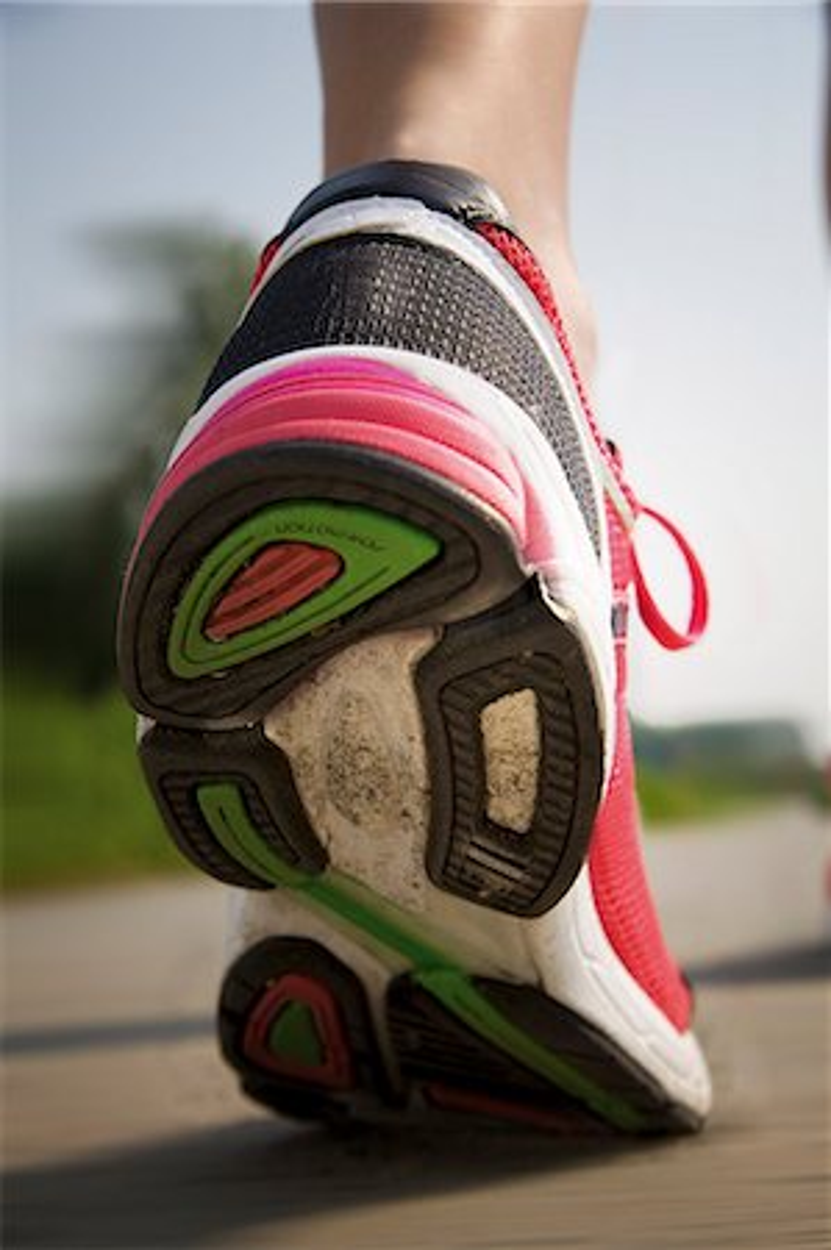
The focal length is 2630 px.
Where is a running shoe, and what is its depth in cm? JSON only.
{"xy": [412, 687], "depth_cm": 47.5}
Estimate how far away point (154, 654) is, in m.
0.469
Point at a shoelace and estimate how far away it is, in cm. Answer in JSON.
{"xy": [640, 579], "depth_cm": 56.7}
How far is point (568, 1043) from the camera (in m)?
0.549
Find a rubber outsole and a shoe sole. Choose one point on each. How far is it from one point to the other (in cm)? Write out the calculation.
Rubber outsole: at (418, 1051), depth ≈ 57.4 cm
Shoe sole: at (265, 643), depth ≈ 46.9 cm
Offset across the image ≈ 9.4 cm
Depth offset = 57.4 − 46.9 = 10.5 cm
Straight-line distance = √(offset across the image² + depth offset²) = √(9.4² + 10.5²) = 14.1 cm
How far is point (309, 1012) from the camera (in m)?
0.574
